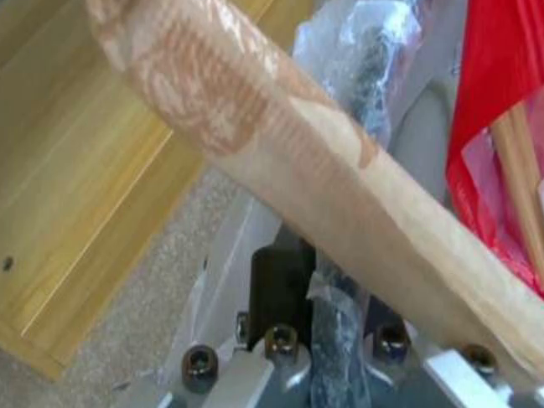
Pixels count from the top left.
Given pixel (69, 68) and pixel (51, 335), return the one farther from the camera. It's pixel (69, 68).
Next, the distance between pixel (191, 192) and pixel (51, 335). Straight line: 231 mm.
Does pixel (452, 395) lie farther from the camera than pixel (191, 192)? Nope.
